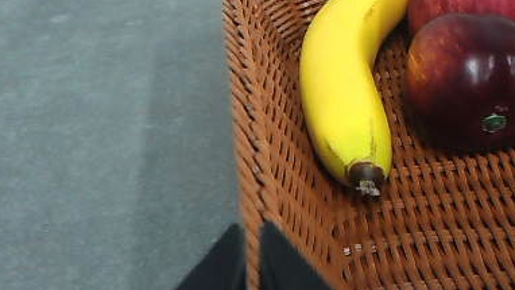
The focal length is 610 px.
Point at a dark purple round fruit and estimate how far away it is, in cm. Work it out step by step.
Position in the image: (477, 76)
Opposite edges: (479, 15), (479, 149)
Size in pixels = 149 - 15 = 134 px
True size ≈ 6.2 cm
Distance from the camera = focal length × true size / size in pixels = 610 × 6.2 / 134 = 28.2 cm
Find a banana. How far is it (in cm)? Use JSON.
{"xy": [343, 107], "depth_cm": 27.4}
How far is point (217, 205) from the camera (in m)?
0.304
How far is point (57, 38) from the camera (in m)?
0.496
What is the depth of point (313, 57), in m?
0.317
